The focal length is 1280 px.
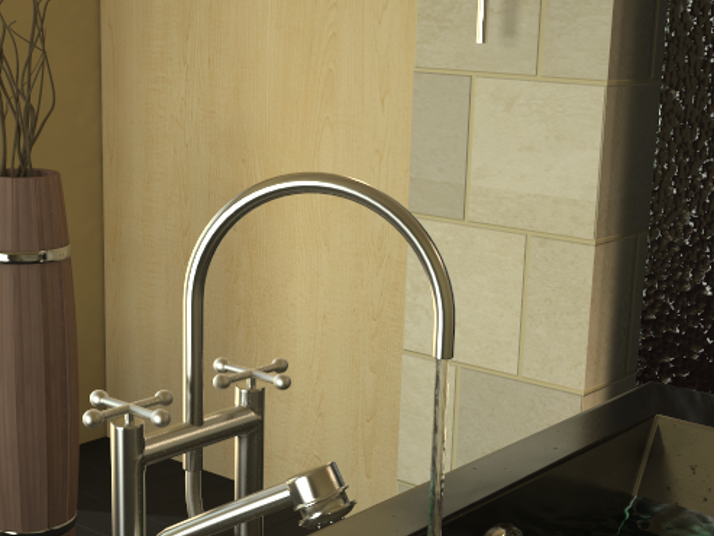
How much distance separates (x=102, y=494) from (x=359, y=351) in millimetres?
865

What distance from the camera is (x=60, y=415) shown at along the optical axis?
9.49 feet

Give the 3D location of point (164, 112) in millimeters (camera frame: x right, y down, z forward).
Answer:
(-550, -444, 3710)

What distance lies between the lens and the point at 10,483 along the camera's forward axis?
2875 millimetres

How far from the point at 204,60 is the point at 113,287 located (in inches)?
31.8

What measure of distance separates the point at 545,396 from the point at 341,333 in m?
0.88

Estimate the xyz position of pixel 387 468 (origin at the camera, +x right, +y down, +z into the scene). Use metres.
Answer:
(0.08, 0.53, 3.36)

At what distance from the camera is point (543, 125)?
256 centimetres

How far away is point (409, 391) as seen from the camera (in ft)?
9.39

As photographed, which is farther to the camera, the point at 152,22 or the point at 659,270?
the point at 152,22

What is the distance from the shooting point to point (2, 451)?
2860 millimetres

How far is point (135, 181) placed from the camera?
3831mm

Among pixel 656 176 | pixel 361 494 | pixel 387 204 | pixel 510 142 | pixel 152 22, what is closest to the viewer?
pixel 387 204

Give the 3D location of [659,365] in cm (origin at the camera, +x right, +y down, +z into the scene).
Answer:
(59, 19, 248)

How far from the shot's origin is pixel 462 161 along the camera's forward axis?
8.82ft

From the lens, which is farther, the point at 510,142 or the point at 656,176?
the point at 510,142

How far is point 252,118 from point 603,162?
1.28m

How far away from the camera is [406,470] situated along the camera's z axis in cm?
290

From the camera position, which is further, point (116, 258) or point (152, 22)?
point (116, 258)

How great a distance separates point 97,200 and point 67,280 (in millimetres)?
1084

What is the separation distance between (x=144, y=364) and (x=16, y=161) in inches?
28.1

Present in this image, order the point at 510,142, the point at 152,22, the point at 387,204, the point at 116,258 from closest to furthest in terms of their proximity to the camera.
the point at 387,204 < the point at 510,142 < the point at 152,22 < the point at 116,258

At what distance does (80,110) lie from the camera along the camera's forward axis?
12.6ft
